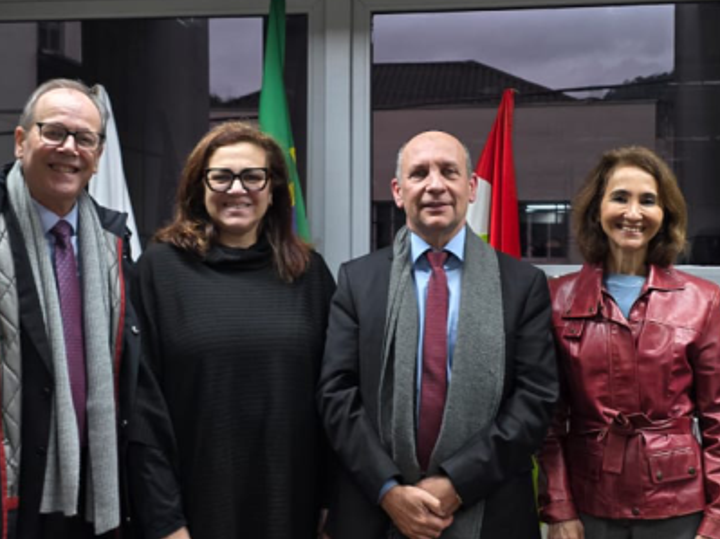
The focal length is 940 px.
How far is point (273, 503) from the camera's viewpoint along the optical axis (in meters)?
1.96

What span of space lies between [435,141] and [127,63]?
55.6 inches

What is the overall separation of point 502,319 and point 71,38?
6.13 feet

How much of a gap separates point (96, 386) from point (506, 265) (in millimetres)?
909

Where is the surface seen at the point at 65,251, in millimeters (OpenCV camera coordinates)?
(-608, -35, 1981)

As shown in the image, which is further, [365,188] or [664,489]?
[365,188]

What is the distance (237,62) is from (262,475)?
1522 millimetres

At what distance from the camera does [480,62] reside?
2926 mm

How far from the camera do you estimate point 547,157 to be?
2.87 metres

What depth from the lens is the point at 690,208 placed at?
278cm

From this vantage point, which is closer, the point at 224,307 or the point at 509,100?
the point at 224,307

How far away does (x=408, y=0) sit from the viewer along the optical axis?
9.55 ft

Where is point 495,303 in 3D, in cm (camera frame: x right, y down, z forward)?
(29, 7, 200)

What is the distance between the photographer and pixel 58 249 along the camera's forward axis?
6.49ft

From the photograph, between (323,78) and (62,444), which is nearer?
(62,444)

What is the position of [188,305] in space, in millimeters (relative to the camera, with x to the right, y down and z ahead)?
(-364, 79, 2022)

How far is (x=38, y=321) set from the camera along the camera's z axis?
1.86 metres

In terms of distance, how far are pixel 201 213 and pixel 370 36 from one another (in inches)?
43.0

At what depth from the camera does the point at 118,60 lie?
308 centimetres

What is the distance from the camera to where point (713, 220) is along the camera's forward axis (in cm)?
277

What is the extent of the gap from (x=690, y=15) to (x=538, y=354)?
1.39m
